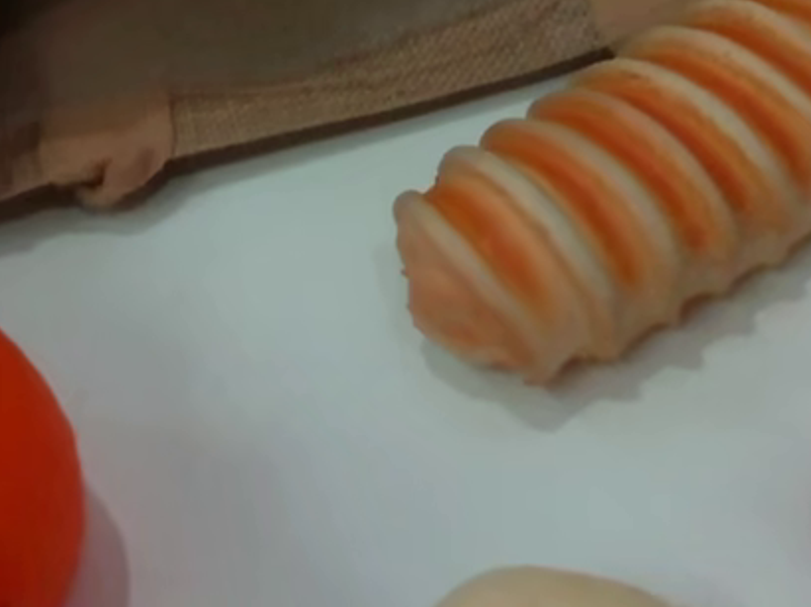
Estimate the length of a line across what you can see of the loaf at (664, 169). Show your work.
Actual size ≈ 5.7 cm
Edge pixels: (599, 65), (735, 281)
Size in pixels = sqrt((735 - 599)^2 + (281 - 65)^2) = 255 px
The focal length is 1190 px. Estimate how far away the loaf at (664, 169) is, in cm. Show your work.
Depth = focal length * actual size / size in pixels = 1190 * 5.7 / 255 = 26.6 cm
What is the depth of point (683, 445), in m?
0.238
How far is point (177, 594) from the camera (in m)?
0.231
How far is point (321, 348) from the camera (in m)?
0.274
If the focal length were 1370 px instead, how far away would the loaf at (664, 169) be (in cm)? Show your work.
Depth = focal length * actual size / size in pixels = 1370 * 5.7 / 255 = 30.6 cm
